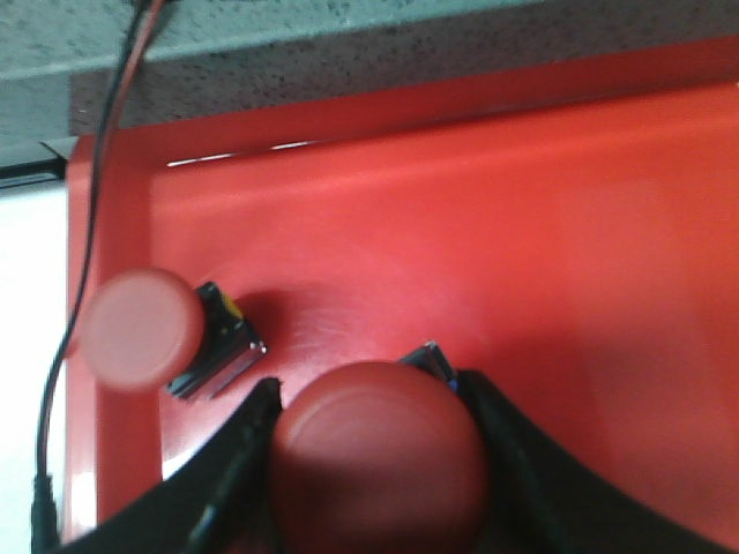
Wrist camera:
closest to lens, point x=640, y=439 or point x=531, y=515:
Point x=531, y=515.
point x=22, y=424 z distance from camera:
24.9 centimetres.
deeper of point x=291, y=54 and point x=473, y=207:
Point x=473, y=207.
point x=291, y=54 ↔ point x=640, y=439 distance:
20.0 centimetres.
